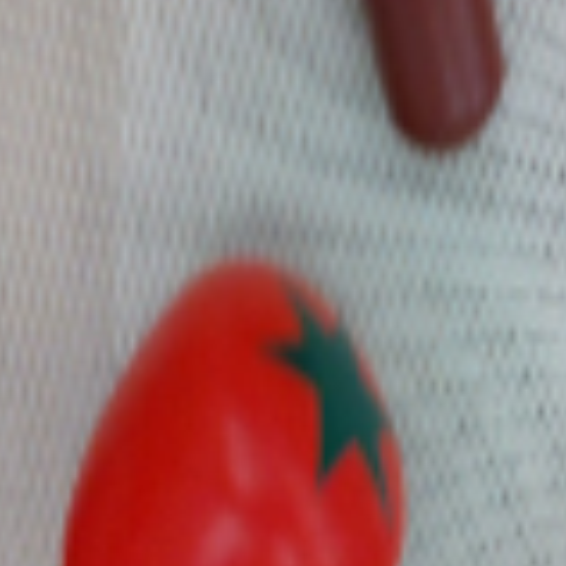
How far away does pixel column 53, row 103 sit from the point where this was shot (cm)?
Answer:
Estimated at 15.3 centimeters.
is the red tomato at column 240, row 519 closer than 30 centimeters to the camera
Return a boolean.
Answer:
true
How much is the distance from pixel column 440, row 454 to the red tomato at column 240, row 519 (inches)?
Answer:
2.3 inches
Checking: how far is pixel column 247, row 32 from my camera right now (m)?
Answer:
I'd say 0.153 meters.
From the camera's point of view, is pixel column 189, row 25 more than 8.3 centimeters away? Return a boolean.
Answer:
true
